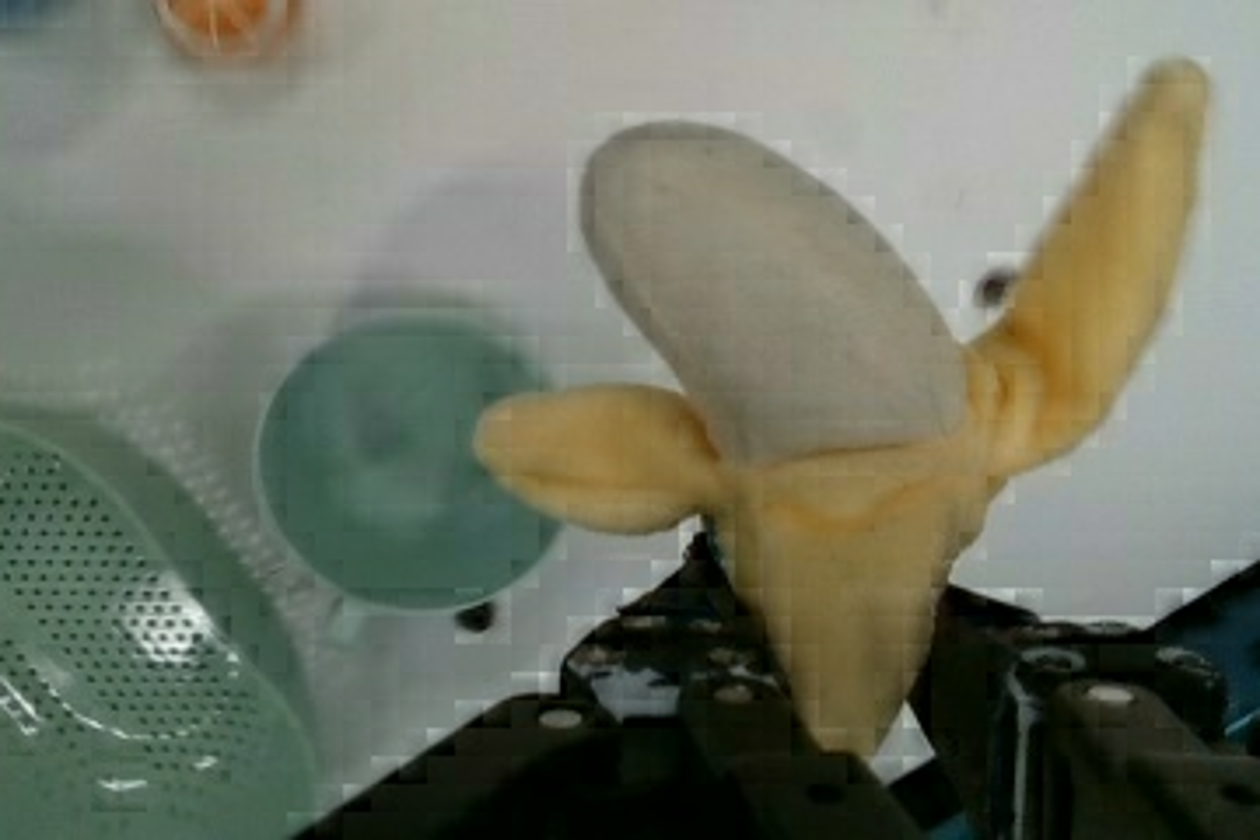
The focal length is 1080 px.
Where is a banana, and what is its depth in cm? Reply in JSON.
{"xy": [817, 474], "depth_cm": 16.4}
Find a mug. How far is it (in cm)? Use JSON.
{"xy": [390, 463], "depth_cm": 44.6}
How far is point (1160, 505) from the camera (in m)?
0.456
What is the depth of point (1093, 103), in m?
0.463
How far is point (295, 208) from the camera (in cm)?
44.2
